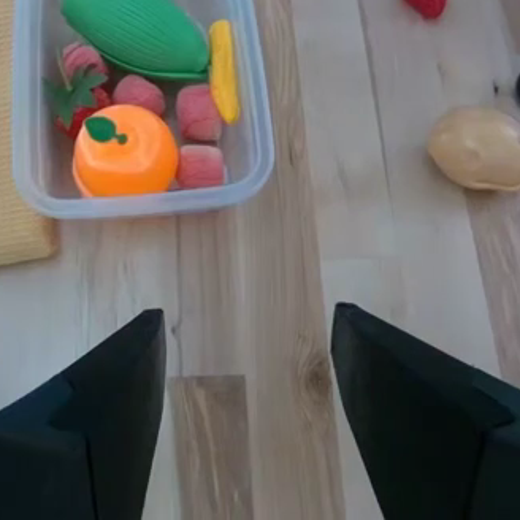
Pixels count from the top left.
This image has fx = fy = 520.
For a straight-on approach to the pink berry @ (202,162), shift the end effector 0.01 meters to the left and 0.00 meters up.
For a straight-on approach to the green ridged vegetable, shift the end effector 0.05 meters to the left and 0.08 meters up.
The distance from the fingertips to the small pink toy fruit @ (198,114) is 0.19 meters.
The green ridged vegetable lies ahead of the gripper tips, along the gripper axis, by 0.20 meters.
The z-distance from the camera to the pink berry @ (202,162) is 0.27 meters.
